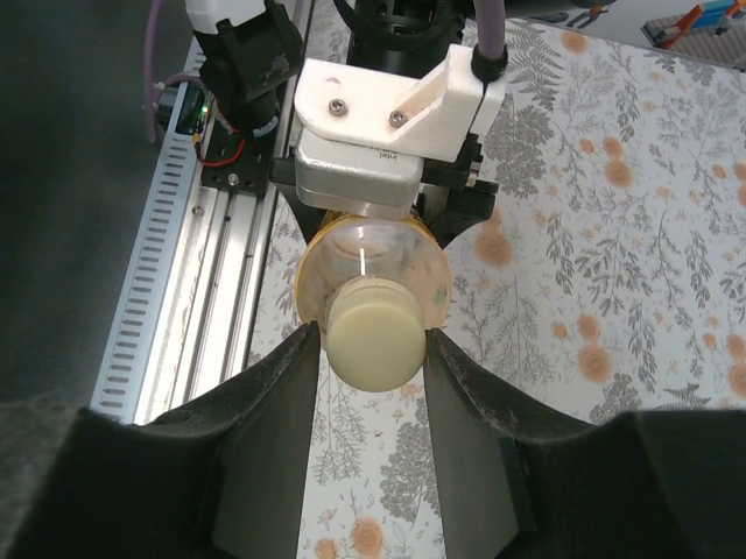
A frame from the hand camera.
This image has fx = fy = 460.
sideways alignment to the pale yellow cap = Right: 2 millimetres
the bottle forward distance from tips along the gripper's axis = 11 millimetres
